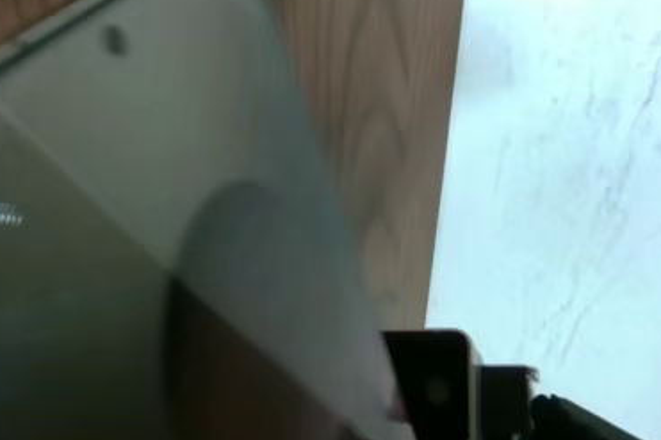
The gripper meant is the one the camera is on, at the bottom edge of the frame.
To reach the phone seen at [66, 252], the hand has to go left.
